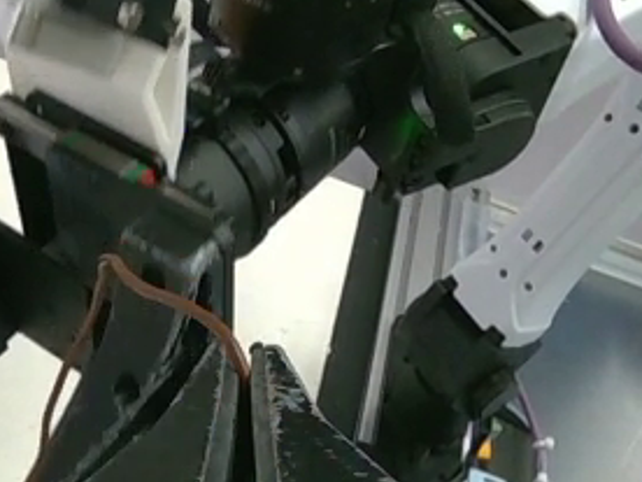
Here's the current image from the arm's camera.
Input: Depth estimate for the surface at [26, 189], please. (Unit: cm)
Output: About 27 centimeters.
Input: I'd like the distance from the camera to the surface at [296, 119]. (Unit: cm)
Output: Its depth is about 29 centimeters.
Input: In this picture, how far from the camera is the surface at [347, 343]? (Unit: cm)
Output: Somewhere near 77 centimeters.
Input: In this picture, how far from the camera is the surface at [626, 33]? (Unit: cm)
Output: Looks like 38 centimeters.
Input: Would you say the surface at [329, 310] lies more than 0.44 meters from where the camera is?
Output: yes
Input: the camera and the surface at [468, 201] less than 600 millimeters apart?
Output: no
